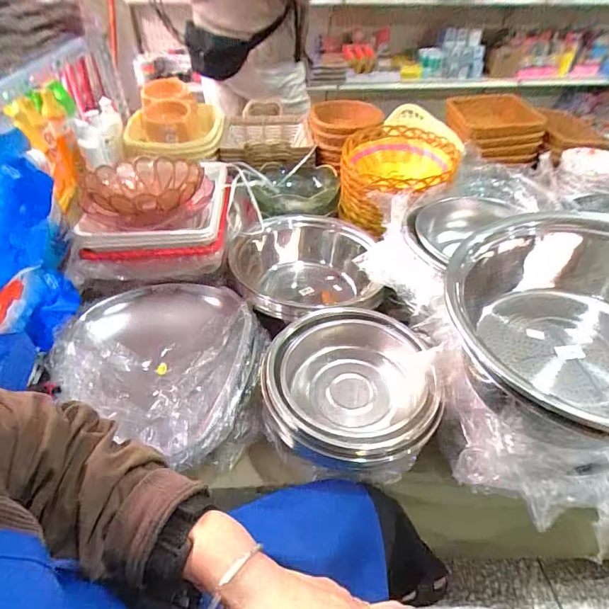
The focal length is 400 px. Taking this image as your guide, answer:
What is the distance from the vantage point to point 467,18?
1.891 meters

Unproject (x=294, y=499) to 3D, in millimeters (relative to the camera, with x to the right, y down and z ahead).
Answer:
(-13, 264, 543)

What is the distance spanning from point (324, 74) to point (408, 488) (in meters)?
2.032

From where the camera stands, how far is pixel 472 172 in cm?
117.2

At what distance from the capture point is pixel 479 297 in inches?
23.20

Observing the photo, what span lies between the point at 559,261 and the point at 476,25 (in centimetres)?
194.5

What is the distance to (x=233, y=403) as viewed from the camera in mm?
595

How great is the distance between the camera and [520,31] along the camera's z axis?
79.28 inches

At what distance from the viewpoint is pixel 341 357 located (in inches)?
27.77

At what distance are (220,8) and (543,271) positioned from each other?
1.578 metres

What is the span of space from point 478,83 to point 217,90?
1377 millimetres

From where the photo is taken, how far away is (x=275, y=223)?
927mm

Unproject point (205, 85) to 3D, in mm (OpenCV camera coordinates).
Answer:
(-460, -1021, 1868)

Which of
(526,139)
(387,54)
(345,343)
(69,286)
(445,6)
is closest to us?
(345,343)

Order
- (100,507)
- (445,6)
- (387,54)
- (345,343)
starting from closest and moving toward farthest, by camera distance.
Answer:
(100,507)
(345,343)
(445,6)
(387,54)

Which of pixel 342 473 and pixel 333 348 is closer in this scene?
pixel 342 473

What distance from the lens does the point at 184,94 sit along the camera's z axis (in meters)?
1.297

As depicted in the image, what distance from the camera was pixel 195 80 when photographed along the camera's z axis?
2.044m

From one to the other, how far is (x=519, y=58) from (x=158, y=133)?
194.0cm

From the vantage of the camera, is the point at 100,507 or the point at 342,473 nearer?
the point at 100,507

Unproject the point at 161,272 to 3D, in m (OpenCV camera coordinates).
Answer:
(-0.286, -0.064, 0.800)

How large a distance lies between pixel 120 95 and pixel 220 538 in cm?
138.4

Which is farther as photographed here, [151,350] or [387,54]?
[387,54]
